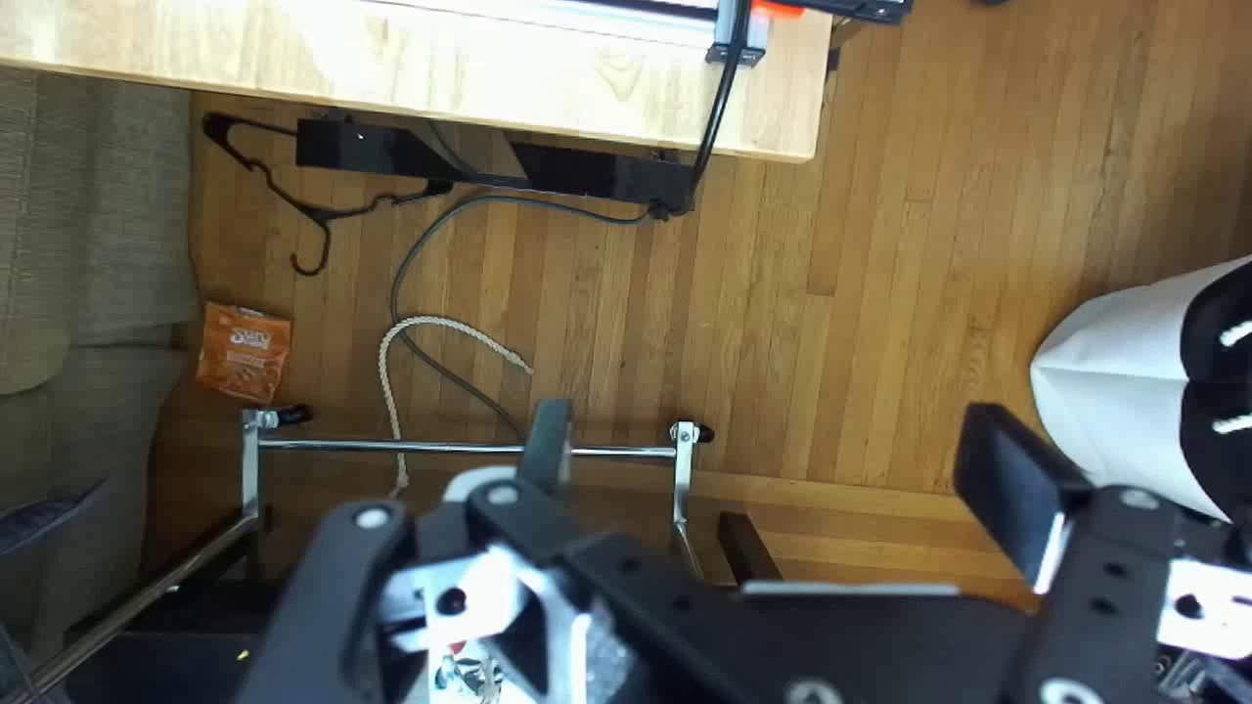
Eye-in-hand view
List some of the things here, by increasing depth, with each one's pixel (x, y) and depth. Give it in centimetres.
1. beige fabric couch: [96, 273], 96.0 cm
2. white and black basket: [1147, 386], 108.4 cm
3. metal rack: [246, 531], 113.8 cm
4. orange snack bag: [244, 354], 121.6 cm

